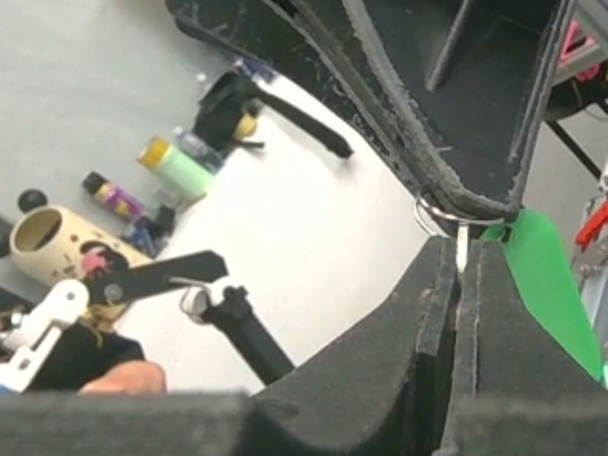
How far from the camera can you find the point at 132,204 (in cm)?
271.2

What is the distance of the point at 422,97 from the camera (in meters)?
0.172

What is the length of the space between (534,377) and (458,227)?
3.11 inches

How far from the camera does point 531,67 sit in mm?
183

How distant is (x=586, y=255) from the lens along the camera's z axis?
1.034 metres

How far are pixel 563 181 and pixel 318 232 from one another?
2.743ft

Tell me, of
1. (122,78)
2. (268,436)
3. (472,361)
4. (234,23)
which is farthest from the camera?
(122,78)

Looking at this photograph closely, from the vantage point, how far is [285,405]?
0.074 metres

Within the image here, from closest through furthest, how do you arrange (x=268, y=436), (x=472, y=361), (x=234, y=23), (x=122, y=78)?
(x=268, y=436) → (x=472, y=361) → (x=234, y=23) → (x=122, y=78)

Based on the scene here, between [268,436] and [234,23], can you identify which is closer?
[268,436]

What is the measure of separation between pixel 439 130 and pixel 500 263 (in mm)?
48

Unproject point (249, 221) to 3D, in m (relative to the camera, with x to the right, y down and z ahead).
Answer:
(-0.157, -0.025, 2.712)

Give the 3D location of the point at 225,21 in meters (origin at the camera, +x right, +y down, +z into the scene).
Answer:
(-0.020, -0.053, 0.218)

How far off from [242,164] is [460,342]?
2.672 meters

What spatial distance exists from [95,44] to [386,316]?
2.890 metres

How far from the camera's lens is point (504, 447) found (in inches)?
1.26

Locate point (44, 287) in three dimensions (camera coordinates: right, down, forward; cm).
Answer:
(-68.9, 15.5, 251.1)

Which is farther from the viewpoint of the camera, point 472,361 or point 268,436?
point 472,361

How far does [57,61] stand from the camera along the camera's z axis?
2.780m

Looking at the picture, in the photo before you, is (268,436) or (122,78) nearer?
(268,436)

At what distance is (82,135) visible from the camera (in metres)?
2.757

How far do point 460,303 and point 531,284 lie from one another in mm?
44

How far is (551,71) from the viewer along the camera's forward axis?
18.0 cm
